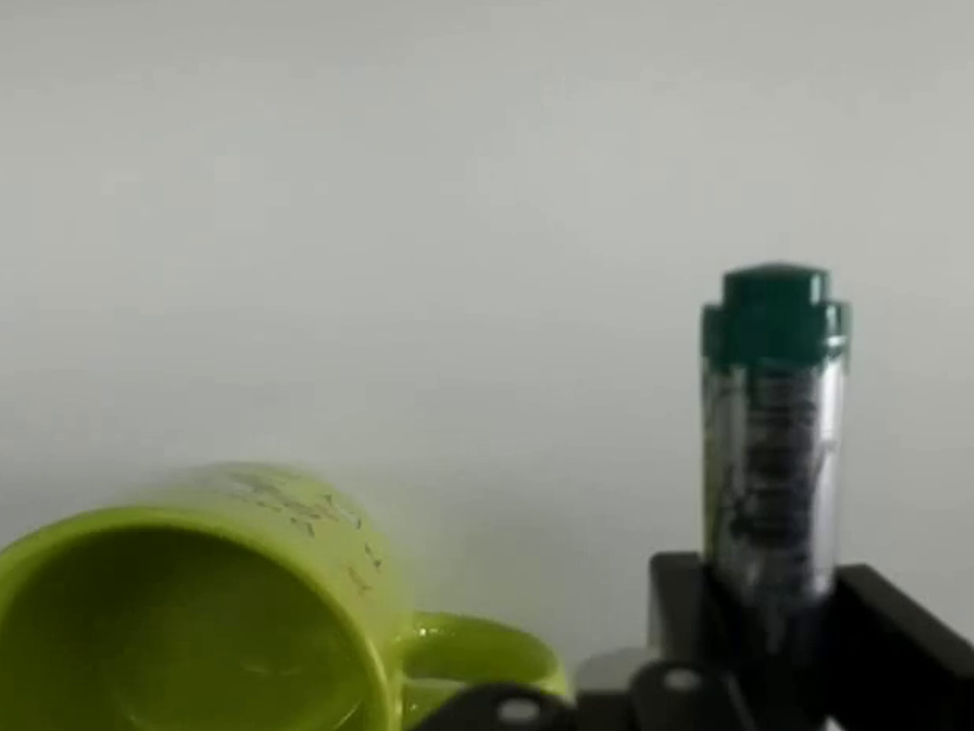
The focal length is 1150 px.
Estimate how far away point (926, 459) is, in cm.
31.8
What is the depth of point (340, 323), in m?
0.29
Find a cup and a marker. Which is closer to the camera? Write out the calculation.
Cup: pixel (179, 656), depth ≈ 29.4 cm
Marker: pixel (777, 327), depth ≈ 14.4 cm
Compare the depths: 14.4 < 29.4
Closer to the camera: marker
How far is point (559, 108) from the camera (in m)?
0.29
